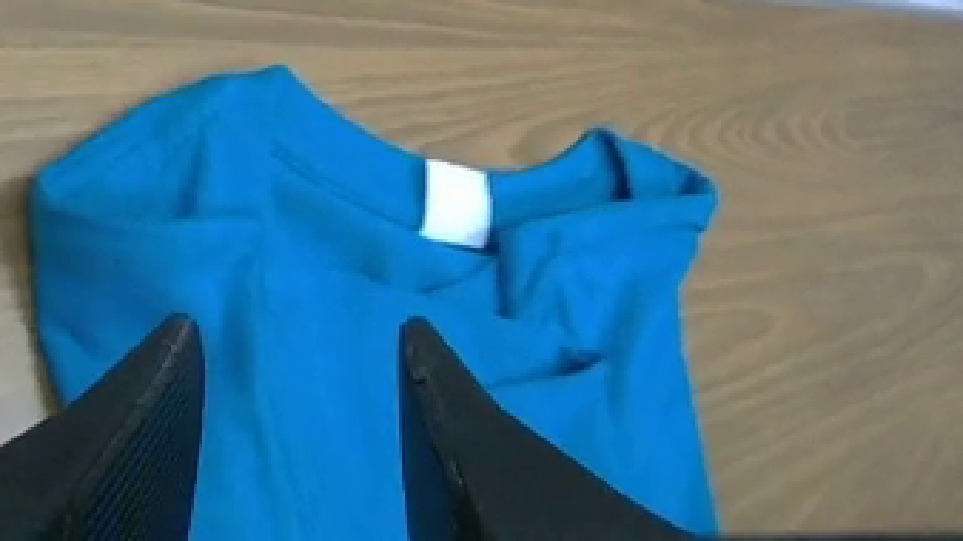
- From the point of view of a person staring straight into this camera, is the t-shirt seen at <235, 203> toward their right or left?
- Right.
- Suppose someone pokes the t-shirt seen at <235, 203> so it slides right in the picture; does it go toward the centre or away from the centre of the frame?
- Toward the centre.
